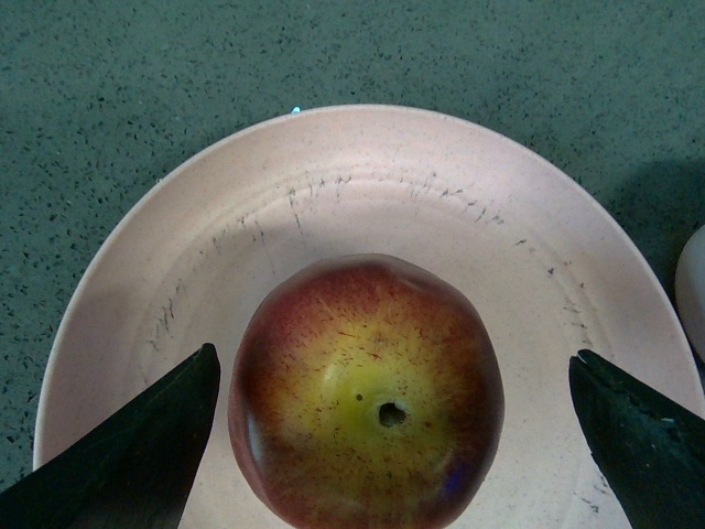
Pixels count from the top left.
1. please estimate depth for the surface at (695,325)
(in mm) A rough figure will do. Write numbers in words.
one hundred ninety-three millimetres
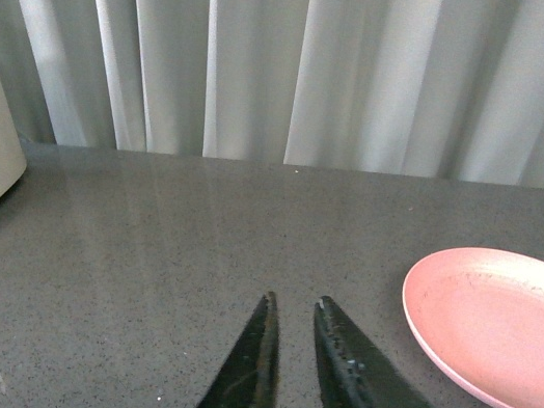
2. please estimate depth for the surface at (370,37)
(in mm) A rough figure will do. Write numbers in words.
six hundred fifty-five millimetres
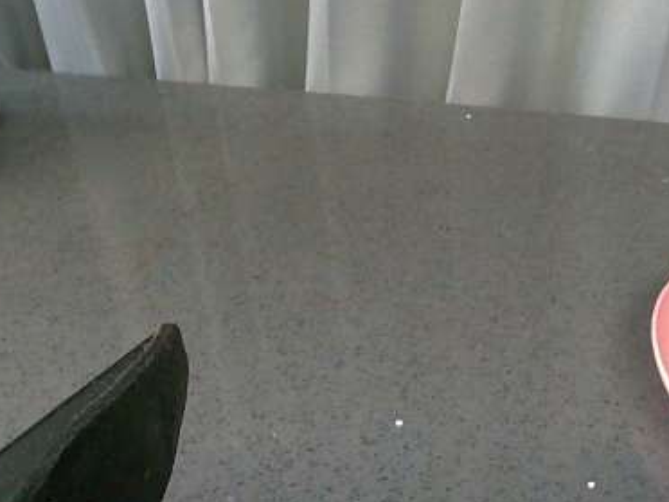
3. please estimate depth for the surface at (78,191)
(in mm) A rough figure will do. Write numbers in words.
six hundred thirty-one millimetres
